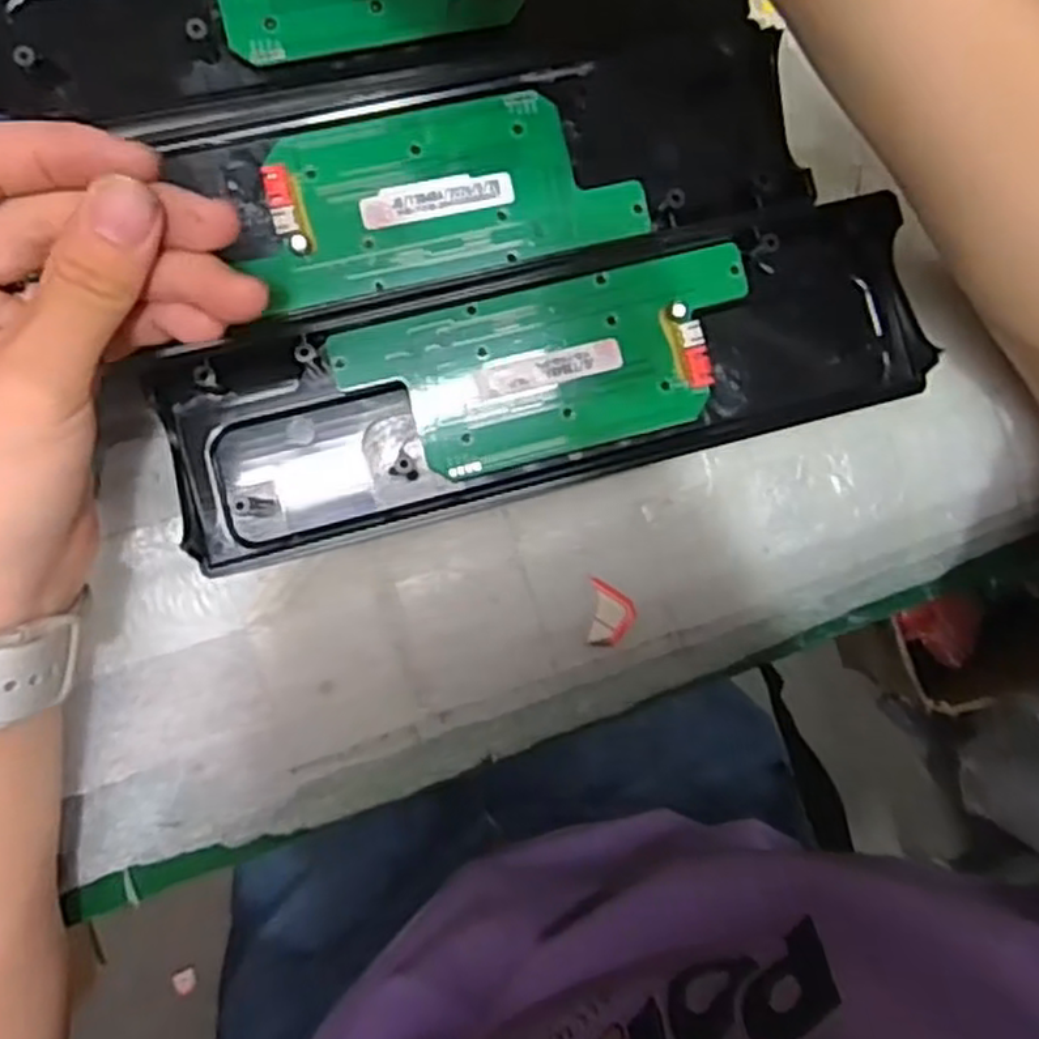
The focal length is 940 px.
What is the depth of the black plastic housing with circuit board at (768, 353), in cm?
30.7
